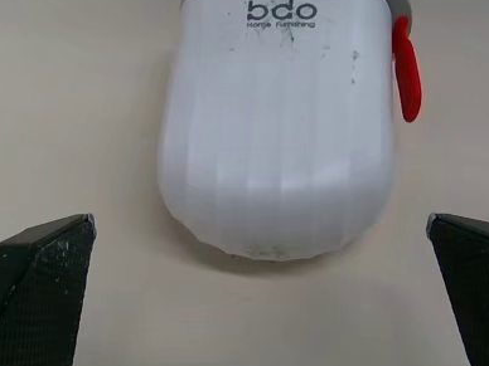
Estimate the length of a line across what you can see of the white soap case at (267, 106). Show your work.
Actual size ~ 5.9 cm
Edge pixels: (167, 96), (390, 120)
Apparent size = sqrt((390 - 167)**2 + (120 - 96)**2) = 224 px
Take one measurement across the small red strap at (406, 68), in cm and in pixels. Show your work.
Actual size ~ 2.9 cm
Edge pixels: (398, 20), (415, 119)
Apparent size = sqrt((415 - 398)**2 + (119 - 20)**2) = 100 px
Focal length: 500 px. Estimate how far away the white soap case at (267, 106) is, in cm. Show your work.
Distance = focal length * actual size / apparent size = 500 * 5.9 / 224 = 13.2 cm
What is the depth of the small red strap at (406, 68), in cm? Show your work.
Distance = focal length * actual size / apparent size = 500 * 2.9 / 100 = 14.5 cm
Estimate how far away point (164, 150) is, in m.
0.130
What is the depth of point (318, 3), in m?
0.136
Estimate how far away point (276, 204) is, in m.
0.120
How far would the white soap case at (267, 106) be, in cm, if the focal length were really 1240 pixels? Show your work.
Distance = focal length * actual size / apparent size = 1240 * 5.9 / 224 = 32.7 cm
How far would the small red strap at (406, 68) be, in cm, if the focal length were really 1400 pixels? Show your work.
Distance = focal length * actual size / apparent size = 1400 * 2.9 / 100 = 40.6 cm
